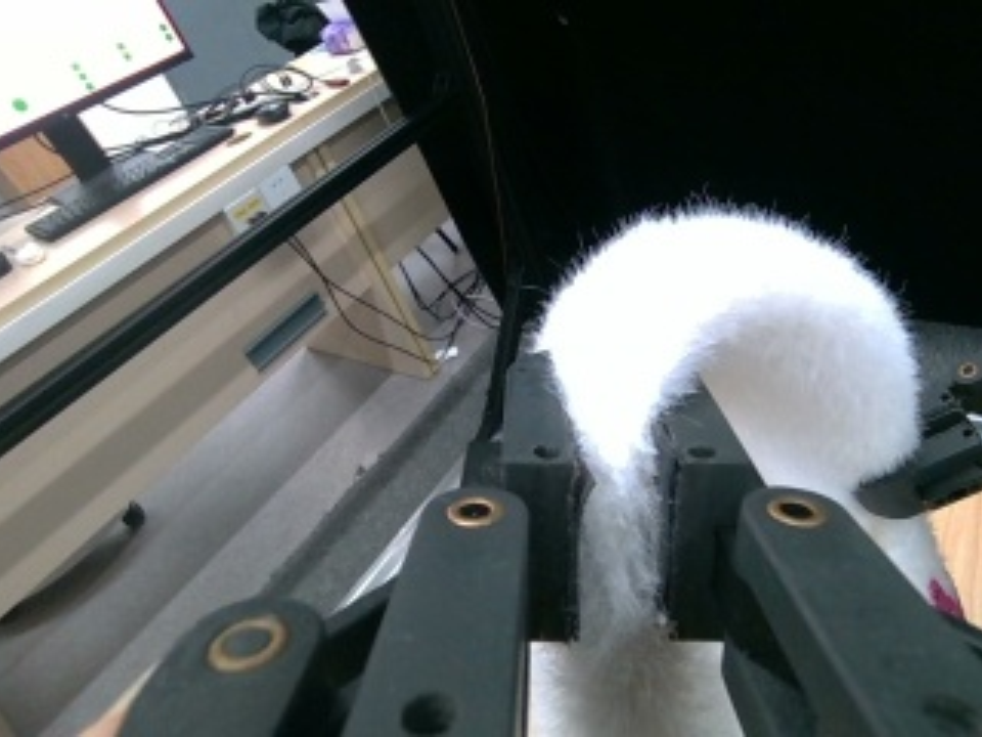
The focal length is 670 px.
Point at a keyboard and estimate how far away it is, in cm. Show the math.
Location: (136, 173)
Edge pixels: (32, 232), (215, 126)
Apparent size = √((215 - 32)² + (232 - 126)²) = 211 px
Real size ≈ 42.2 cm
Distance from the camera = focal length · real size / apparent size = 670 · 42.2 / 211 = 134.0 cm
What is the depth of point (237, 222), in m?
1.277
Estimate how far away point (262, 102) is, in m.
1.484
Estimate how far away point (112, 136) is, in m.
1.572
